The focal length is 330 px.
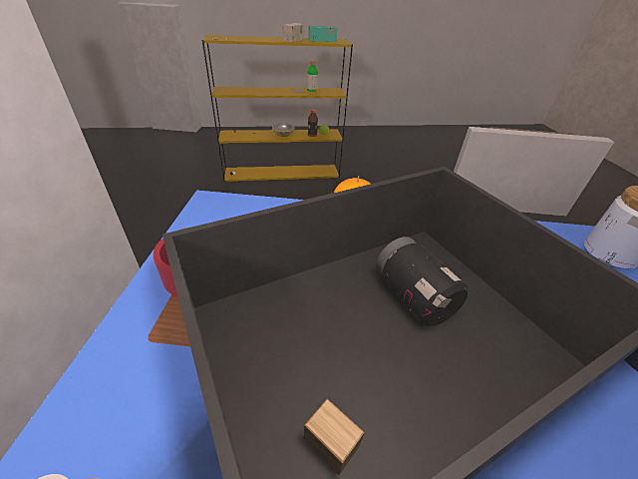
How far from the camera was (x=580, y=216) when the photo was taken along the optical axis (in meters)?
2.21

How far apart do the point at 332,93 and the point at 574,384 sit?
2156 mm

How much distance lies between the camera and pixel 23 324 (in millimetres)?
509

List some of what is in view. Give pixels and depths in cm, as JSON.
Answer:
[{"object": "block", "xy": [333, 436], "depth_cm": 27.6}, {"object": "jar", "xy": [421, 280], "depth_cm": 38.3}]

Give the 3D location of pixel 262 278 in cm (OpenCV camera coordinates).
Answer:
(-7.6, 5.3, 44.1)

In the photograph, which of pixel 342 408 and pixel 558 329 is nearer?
pixel 342 408

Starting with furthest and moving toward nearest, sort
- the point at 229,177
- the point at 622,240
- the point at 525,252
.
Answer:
the point at 229,177 > the point at 622,240 > the point at 525,252

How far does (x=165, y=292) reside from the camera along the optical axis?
1.424 feet

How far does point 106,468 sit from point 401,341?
0.31 meters

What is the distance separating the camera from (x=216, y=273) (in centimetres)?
39.7

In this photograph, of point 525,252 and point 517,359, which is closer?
point 517,359

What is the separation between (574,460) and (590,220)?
2476 mm

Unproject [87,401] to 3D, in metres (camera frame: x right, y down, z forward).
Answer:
(-0.230, 0.161, 0.324)

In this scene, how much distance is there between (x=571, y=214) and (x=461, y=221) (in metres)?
2.31

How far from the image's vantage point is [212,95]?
1.96m

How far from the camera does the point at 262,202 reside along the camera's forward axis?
611mm

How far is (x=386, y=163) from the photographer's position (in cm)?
268.4

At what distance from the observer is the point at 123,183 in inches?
88.63
